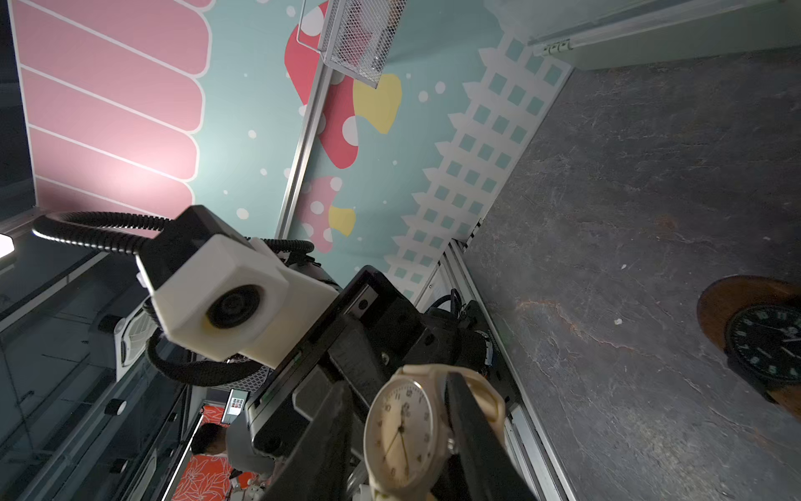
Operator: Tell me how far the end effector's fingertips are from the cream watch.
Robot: 12 millimetres.
